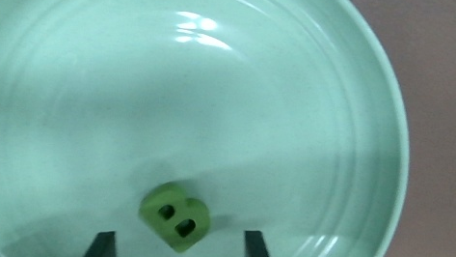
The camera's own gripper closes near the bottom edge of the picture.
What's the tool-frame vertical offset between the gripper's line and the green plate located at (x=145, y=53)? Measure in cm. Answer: Go 8.5cm up.
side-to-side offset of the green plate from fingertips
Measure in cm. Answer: 1.5cm left, approximately.
